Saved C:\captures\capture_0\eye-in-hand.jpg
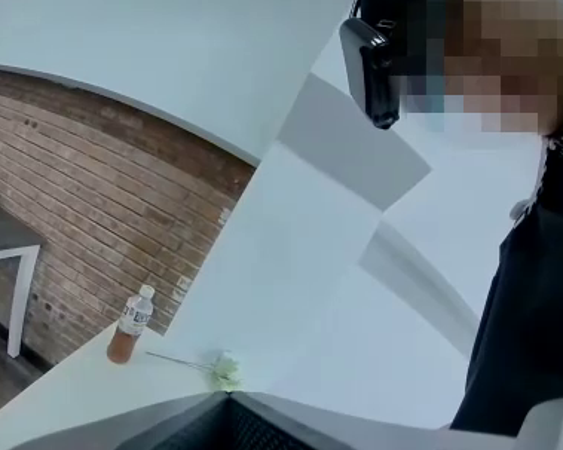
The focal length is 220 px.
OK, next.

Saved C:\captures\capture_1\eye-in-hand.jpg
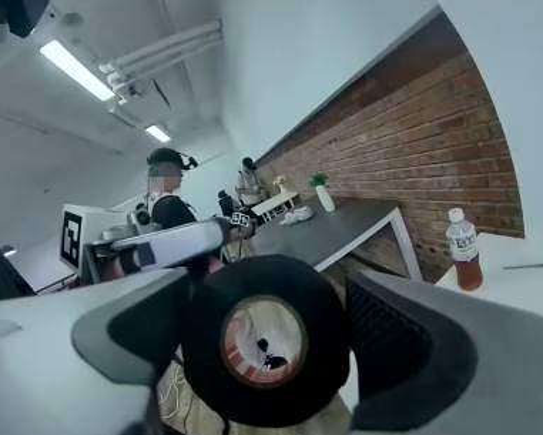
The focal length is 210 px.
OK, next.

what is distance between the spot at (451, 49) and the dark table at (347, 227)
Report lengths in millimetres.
857
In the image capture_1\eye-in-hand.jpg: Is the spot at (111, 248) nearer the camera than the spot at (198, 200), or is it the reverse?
spot at (111, 248)
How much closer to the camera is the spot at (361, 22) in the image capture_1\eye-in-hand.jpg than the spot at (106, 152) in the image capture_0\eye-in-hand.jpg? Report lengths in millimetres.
218
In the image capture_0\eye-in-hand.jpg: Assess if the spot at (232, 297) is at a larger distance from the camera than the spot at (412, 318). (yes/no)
no
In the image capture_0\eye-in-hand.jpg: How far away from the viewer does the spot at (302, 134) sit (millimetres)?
616
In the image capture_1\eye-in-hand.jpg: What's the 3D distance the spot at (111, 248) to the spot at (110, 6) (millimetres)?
2175
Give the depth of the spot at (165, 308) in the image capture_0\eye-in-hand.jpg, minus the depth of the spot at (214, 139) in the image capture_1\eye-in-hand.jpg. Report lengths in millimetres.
-3251
